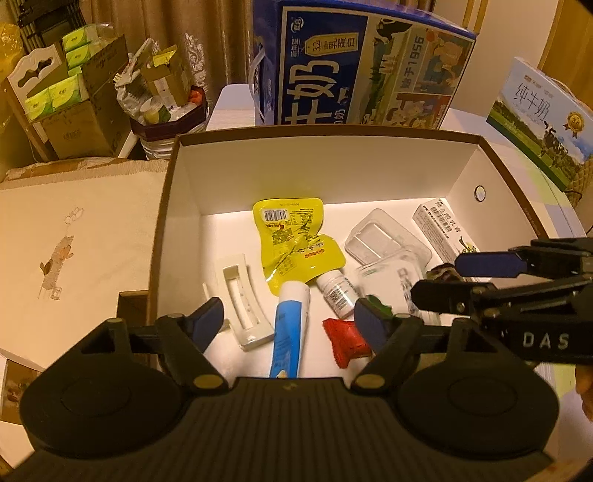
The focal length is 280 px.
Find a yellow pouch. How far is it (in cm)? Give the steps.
Position in the image: (292, 237)
Opposite edges: (260, 251), (321, 227)
Apparent size = √((321 - 260)² + (251 - 227)²) = 66 px
Actual size ≈ 7.4 cm
Depth = focal length · actual size / apparent size = 280 · 7.4 / 66 = 31.4 cm
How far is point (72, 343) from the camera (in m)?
0.45
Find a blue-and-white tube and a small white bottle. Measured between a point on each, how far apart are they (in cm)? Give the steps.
Blue-and-white tube: pixel (289, 333), depth ≈ 21.9 cm
Small white bottle: pixel (335, 289), depth ≈ 25.0 cm
Difference in the image plane ≈ 5.3 cm
Depth difference = 25.0 - 21.9 = 3.1 cm
Total distance = √(difference in the image plane² + depth difference²) = √(5.3² + 3.1²) = 6.1 cm
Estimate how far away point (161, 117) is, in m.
0.82
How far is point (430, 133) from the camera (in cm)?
25.8
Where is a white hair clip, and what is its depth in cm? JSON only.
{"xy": [244, 300], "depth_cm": 26.1}
